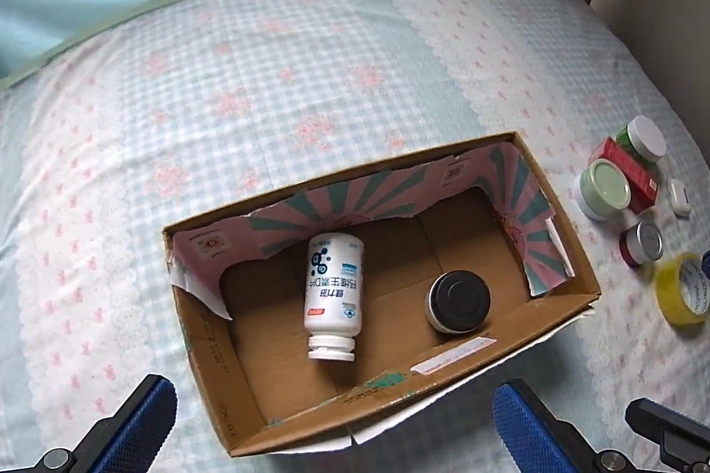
A person facing toward the camera: which side of the white bottle at (334,272) is the white lid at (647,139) on for them, left or right?
=> left
If the white bottle at (334,272) were spun around to face directly away from the white lid, which side of the picture would it be facing, right or left?
=> left
Say someone nudges the red carton at (644,189) straight away from the middle of the picture. Would it slide left or right?
=> right
